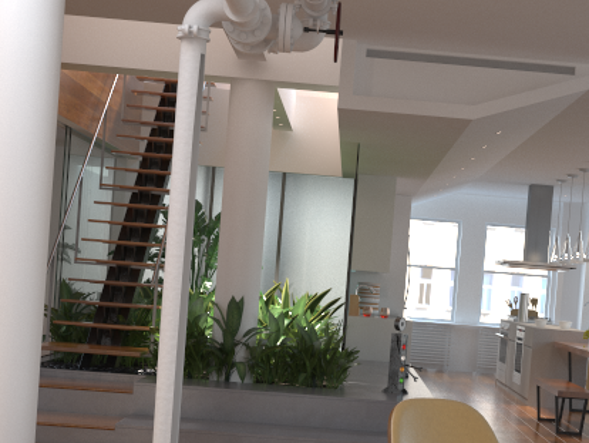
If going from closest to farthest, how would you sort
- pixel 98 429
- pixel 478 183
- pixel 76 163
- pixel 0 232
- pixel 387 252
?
pixel 0 232 → pixel 98 429 → pixel 76 163 → pixel 387 252 → pixel 478 183

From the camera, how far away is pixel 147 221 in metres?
11.1

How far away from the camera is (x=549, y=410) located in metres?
12.7

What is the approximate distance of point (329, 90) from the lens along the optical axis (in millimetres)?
9564

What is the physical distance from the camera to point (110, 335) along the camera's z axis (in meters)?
9.88

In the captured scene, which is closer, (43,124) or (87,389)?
(43,124)

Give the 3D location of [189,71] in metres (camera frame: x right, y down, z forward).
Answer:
(-0.42, -0.61, 5.30)

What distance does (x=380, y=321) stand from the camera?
12914 millimetres

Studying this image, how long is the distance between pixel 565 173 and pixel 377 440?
639cm

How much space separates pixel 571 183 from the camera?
48.4 feet

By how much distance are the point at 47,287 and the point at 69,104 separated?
3.79 meters

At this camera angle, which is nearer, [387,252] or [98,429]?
[98,429]

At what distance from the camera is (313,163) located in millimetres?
13593

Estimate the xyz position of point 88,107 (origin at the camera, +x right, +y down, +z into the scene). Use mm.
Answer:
(-1736, -957, 11074)

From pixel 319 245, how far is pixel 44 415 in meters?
5.64

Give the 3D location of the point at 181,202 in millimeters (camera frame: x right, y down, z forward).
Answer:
(-460, -72, 5272)

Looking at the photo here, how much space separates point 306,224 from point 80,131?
10.6 ft

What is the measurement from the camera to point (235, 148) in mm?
9359

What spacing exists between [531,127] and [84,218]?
4242 mm

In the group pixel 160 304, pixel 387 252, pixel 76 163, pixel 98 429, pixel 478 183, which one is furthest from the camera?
pixel 478 183

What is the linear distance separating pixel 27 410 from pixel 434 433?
65.4 inches

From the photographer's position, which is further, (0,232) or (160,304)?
(160,304)

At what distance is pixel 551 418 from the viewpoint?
1192 centimetres
